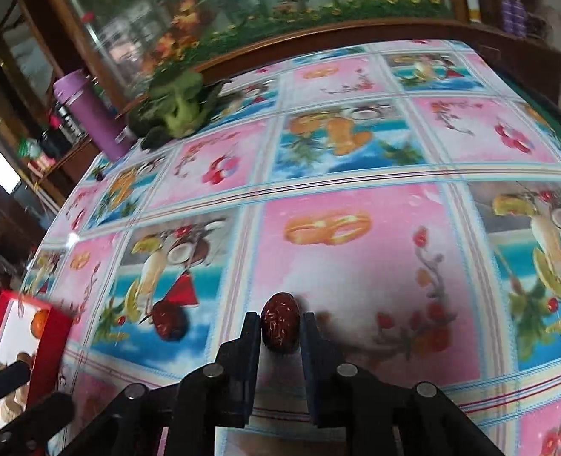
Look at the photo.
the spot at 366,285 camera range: 13.0cm
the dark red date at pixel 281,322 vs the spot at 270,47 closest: the dark red date at pixel 281,322
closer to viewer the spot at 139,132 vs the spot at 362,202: the spot at 362,202
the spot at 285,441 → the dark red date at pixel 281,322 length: 5.8cm
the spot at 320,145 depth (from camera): 22.3cm
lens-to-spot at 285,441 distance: 9.0cm
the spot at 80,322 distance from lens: 18.3cm
